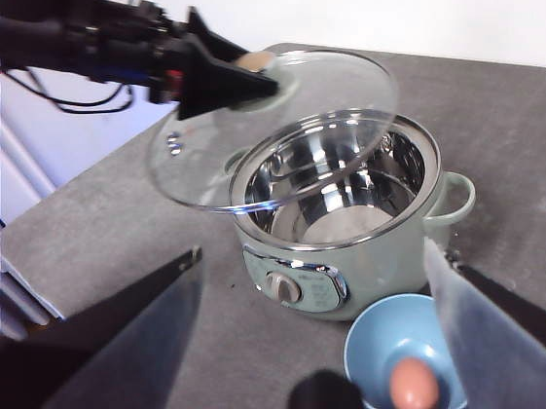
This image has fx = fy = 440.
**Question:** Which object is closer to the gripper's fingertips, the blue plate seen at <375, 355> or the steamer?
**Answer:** The steamer

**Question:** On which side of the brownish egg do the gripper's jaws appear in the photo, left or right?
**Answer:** Left

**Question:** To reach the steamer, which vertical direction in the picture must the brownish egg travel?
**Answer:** Up

